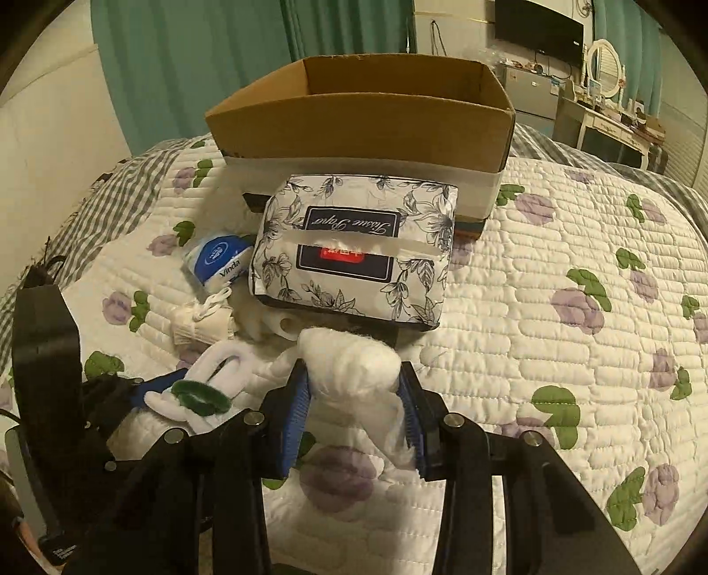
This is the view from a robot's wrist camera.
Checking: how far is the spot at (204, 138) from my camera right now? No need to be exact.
About 32 cm
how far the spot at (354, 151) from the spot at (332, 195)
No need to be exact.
About 4 cm
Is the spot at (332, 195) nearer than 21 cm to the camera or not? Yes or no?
Yes
